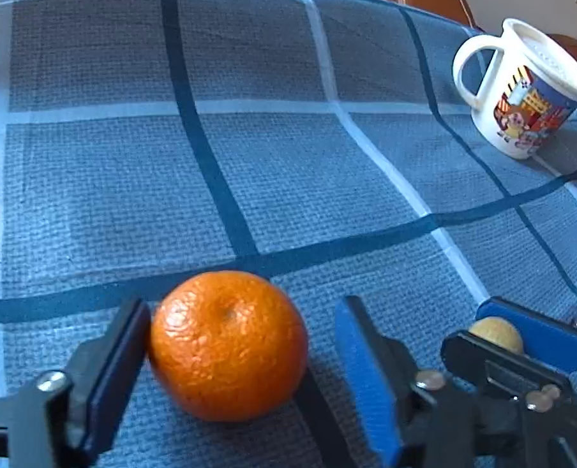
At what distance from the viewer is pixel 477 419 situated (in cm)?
7.3

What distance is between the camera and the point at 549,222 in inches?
10.11

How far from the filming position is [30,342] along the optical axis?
109 mm

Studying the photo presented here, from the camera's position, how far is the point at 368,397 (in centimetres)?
8.8

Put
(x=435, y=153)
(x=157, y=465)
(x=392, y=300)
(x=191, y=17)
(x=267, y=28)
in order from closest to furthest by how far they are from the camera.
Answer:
(x=157, y=465)
(x=392, y=300)
(x=191, y=17)
(x=267, y=28)
(x=435, y=153)

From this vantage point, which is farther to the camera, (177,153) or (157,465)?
(177,153)

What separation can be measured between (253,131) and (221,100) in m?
0.027

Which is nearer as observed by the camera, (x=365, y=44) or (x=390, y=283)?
(x=390, y=283)

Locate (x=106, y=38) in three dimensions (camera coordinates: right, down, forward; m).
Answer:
(-0.103, -0.113, 0.187)

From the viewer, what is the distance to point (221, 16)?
219 mm

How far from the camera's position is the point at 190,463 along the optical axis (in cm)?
10.4

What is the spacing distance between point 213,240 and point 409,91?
0.219m

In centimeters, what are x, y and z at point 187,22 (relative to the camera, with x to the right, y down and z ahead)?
(-6.0, -13.0, 20.9)

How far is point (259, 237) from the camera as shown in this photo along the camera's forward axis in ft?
0.548

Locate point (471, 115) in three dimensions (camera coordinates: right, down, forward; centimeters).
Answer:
(17.5, -10.7, 32.6)

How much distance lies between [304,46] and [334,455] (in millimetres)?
240

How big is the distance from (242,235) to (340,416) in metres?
0.084

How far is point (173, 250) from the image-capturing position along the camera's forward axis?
0.150m

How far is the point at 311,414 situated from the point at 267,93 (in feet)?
0.604

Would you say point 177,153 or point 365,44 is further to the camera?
point 365,44

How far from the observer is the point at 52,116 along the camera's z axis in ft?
0.546

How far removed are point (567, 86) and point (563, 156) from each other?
0.108 metres

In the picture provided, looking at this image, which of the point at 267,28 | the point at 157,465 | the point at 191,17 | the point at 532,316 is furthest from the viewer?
the point at 267,28
